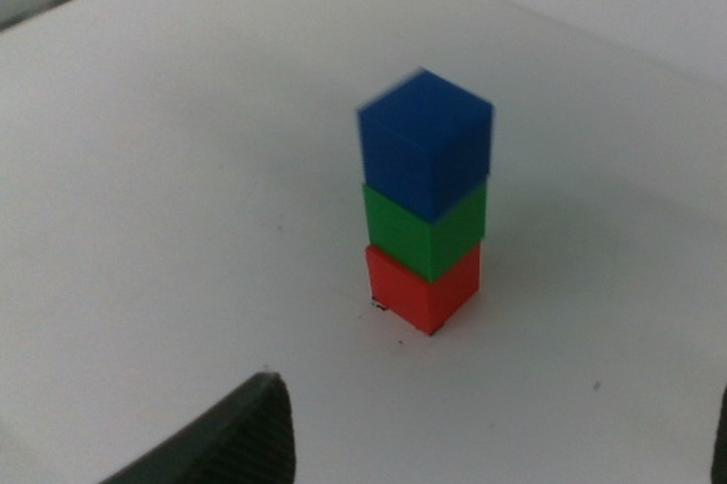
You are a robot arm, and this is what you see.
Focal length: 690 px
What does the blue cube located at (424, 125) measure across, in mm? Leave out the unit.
76

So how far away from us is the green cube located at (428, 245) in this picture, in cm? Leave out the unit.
37.4

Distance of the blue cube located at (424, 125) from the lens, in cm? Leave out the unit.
33.5

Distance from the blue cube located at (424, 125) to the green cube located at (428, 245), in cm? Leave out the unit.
7.0

